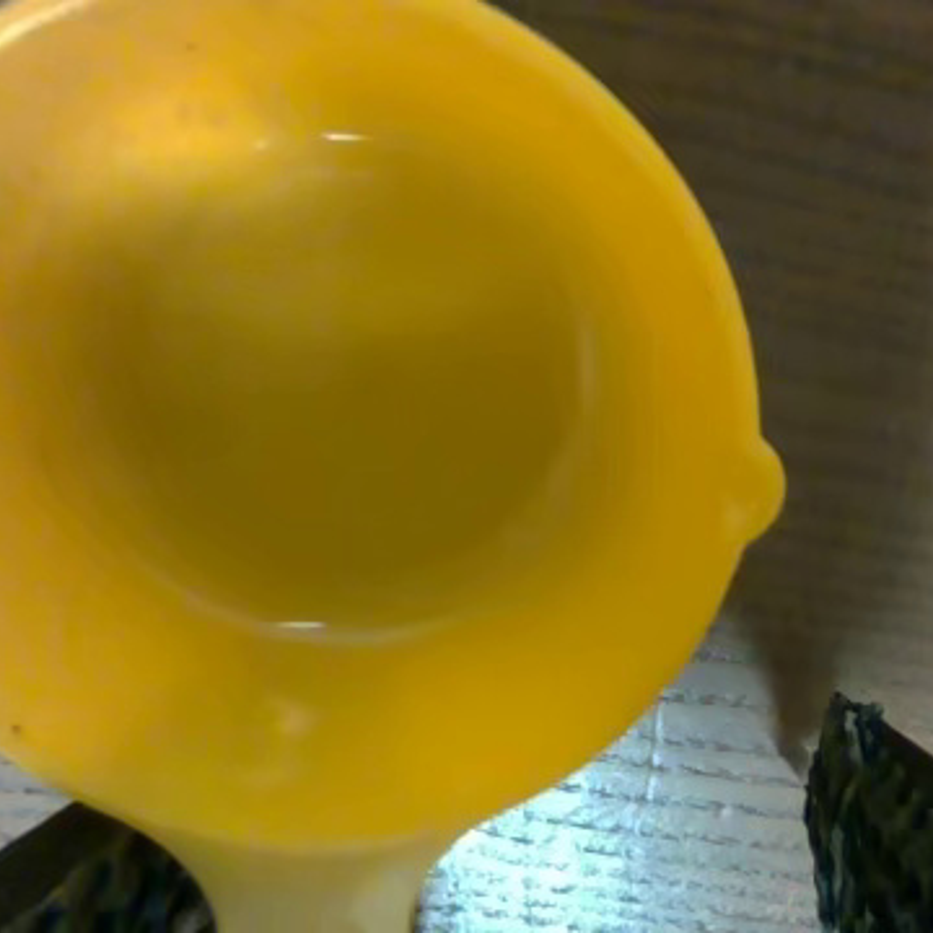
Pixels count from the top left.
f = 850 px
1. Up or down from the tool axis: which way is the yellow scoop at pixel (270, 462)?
Up
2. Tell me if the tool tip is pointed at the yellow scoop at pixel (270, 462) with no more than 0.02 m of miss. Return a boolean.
False
